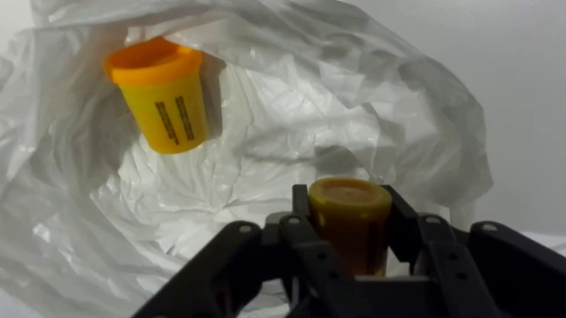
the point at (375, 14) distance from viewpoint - 18.0 cm
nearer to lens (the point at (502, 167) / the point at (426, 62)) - the point at (426, 62)
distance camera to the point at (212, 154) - 23.3 cm
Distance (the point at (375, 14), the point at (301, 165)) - 10.4 cm
